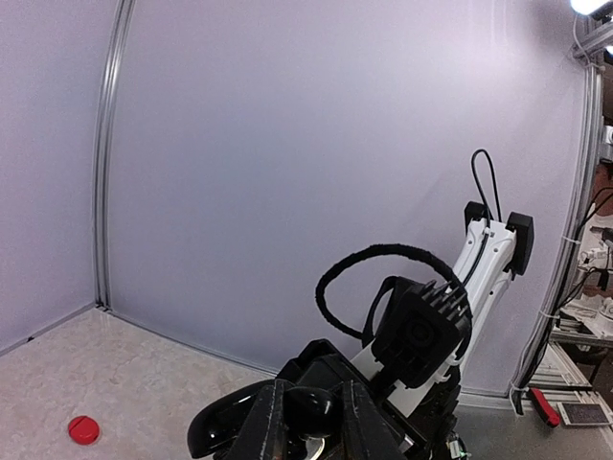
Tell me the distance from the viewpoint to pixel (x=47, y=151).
Roughly 54.8cm from the viewpoint.
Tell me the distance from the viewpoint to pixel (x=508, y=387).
Roughly 58.6cm from the viewpoint.
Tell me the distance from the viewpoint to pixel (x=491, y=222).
Roughly 37.7cm from the viewpoint.
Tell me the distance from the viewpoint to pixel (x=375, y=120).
Roughly 56.6cm from the viewpoint.
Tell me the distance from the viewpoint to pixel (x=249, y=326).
Roughly 69.8cm from the viewpoint.
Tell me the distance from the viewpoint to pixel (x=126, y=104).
Roughly 67.7cm from the viewpoint.
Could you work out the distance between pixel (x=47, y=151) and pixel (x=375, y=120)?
I'd say 66.3cm.
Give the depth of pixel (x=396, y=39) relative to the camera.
It's about 52.8cm away.
